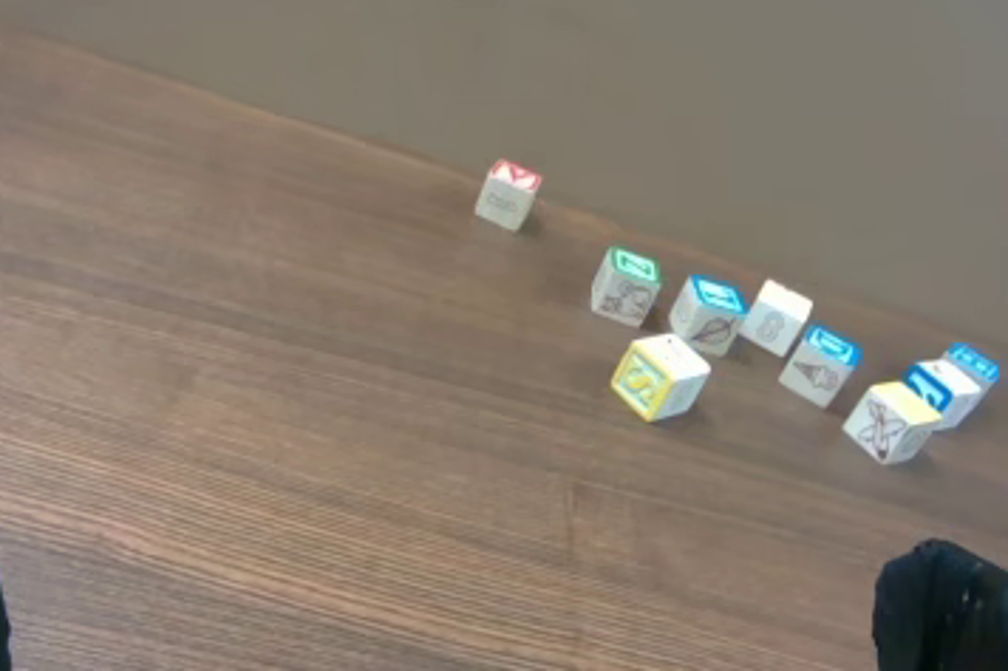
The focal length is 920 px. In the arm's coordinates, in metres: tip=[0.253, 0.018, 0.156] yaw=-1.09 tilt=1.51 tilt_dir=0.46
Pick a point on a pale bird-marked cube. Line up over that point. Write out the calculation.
Pale bird-marked cube: at (661, 377)
Going straight down, the gripper lands: below the image
Error right in the image ≈ 0.148 m
Error up in the image ≈ 0.287 m
Image right, in the arm's axes = (cos(yaw), sin(yaw)) = (cos(-1.09), sin(-1.09)) = (0.462, -0.887)
Image up, in the arm's axes = (-sin(yaw), cos(yaw)) = (0.887, 0.462)
Move = error right × image right + error up × image up = 0.148 × (0.462, -0.887) + 0.287 × (0.887, 0.462) = (0.323, 0.001) m
New position = tip + move = (0.253, 0.018) + (0.323, 0.001) = (0.576, 0.019) m
Distance to move = √(0.323² + 0.001²) = 0.323 m
Already lined up (within 0.02 m)? 0.323 ≥ 0.02, so no
